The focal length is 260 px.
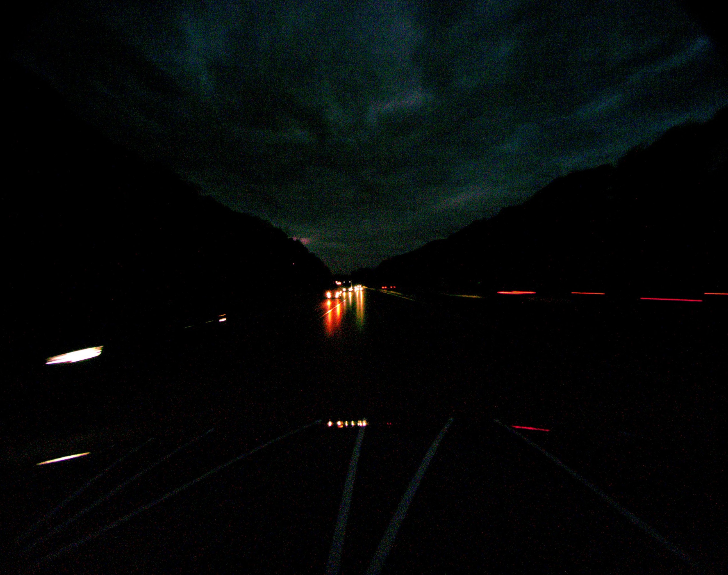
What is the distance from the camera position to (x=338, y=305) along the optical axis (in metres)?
23.4

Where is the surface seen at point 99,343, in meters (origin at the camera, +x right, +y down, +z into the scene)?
(-4.24, 0.85, 4.08)

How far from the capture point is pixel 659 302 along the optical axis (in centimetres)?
1429

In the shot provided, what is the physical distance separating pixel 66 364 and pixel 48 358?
34cm

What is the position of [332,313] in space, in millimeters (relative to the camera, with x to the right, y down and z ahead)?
(-2136, 1488, 16573)

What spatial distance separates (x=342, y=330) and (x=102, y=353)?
6.77 metres

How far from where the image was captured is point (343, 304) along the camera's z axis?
24.4 metres

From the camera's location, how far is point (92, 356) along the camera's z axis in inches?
149

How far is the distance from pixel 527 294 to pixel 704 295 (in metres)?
8.31

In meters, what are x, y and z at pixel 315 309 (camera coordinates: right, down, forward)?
(-3.86, 1.49, 19.83)

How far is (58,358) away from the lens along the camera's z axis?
3.70 metres

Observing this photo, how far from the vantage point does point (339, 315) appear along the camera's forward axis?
15360mm

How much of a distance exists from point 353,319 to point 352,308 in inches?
255

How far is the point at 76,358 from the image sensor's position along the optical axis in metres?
3.71

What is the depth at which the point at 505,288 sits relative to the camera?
4307 centimetres

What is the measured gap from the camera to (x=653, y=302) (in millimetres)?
14592

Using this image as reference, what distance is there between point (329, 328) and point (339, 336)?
1.96 metres
